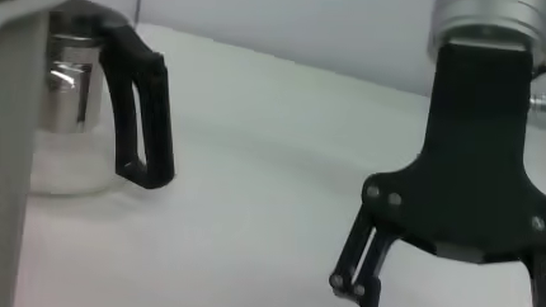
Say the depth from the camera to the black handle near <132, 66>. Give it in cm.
Seen from the camera, the black handle near <132, 66> lies at a depth of 48.6 centimetres.

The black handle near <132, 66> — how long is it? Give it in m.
A ruler laid along the black handle near <132, 66> would read about 0.109 metres.

